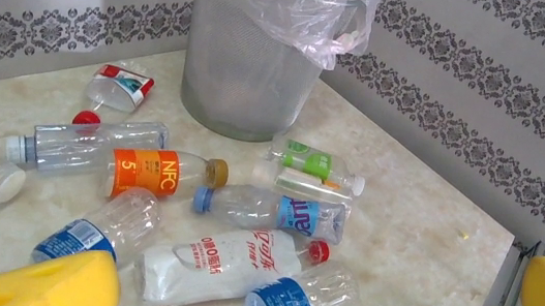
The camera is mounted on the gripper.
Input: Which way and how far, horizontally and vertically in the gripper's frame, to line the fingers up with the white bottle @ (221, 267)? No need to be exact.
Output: 4 in to the left and 10 in down.
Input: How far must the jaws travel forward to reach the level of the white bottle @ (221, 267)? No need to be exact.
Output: Approximately 10 in.
